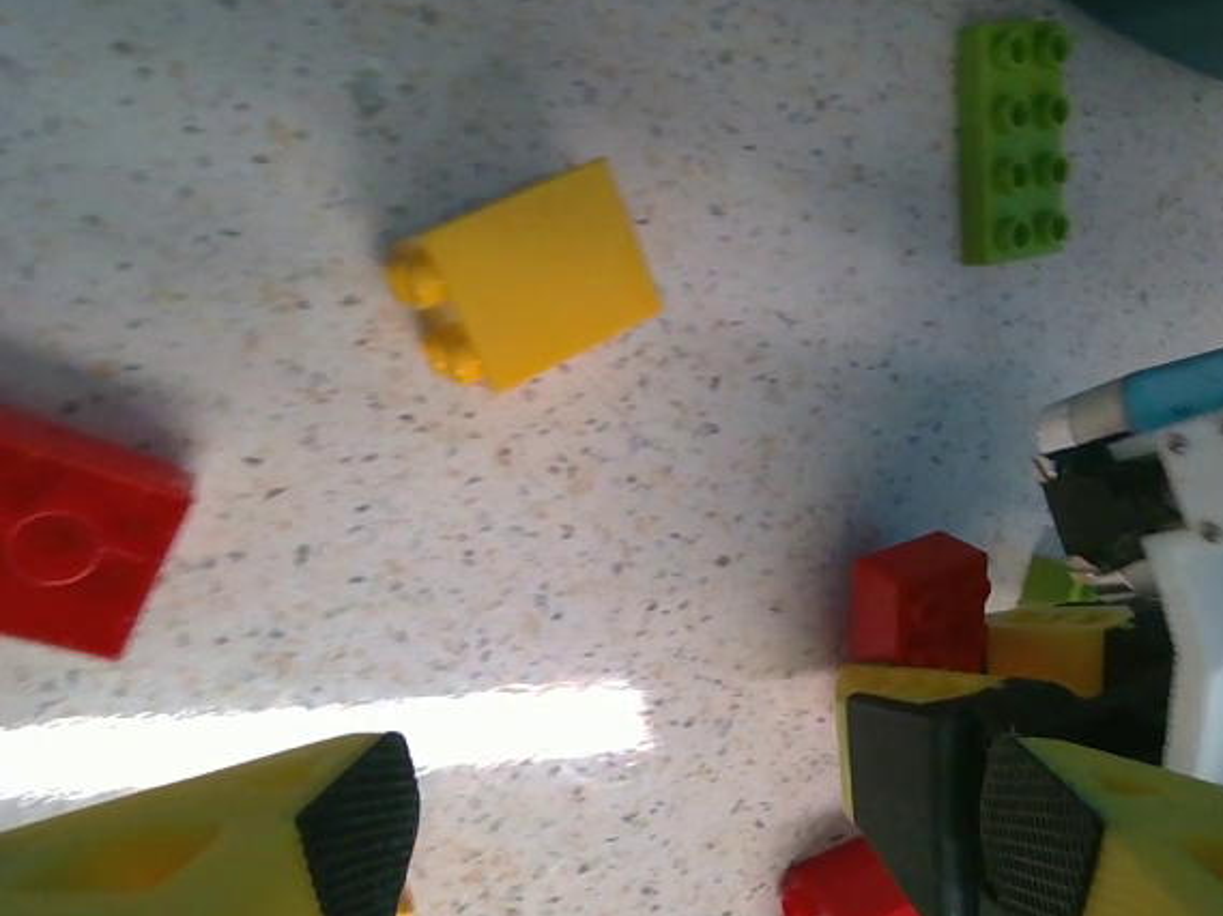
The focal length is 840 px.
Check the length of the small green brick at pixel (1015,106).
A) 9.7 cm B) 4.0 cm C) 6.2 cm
C) 6.2 cm
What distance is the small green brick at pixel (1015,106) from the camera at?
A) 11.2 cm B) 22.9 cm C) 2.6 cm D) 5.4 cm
B) 22.9 cm
